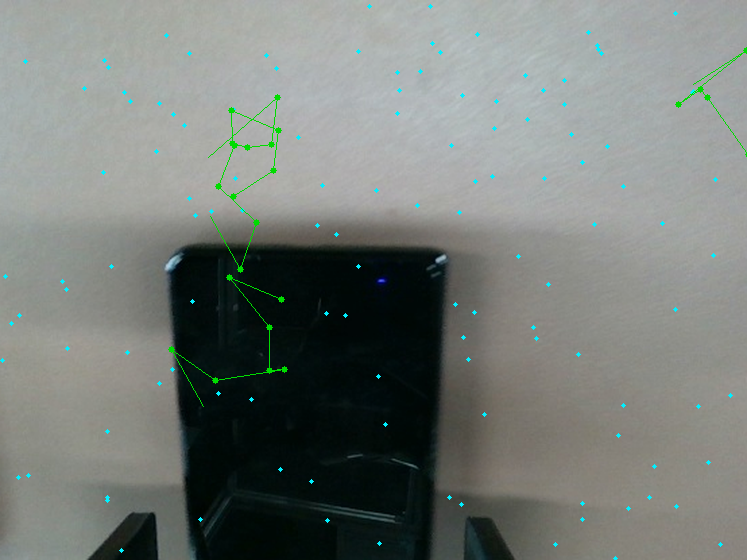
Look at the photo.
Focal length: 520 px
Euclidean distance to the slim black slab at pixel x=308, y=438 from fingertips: 1.7 inches
